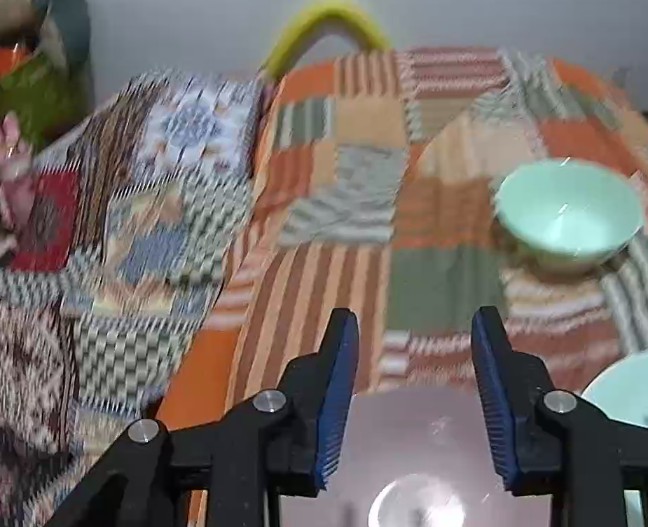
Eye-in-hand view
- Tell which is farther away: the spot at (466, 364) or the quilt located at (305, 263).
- the quilt located at (305, 263)
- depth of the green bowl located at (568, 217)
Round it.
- roughly 39 centimetres
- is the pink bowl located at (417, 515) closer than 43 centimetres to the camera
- yes
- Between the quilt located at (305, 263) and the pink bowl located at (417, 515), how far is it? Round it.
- roughly 25 centimetres
